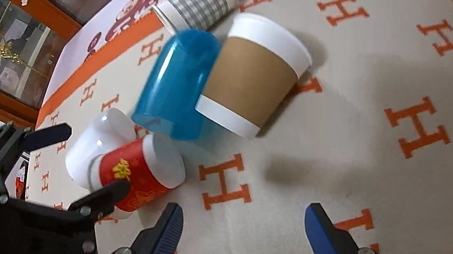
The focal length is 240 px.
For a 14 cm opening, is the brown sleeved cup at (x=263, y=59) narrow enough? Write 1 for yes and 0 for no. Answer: 1
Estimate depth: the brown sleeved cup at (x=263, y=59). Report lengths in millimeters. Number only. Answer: 160
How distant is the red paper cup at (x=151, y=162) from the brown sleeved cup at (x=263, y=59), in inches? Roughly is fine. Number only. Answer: 5
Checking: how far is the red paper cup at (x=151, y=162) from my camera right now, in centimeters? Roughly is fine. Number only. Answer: 18
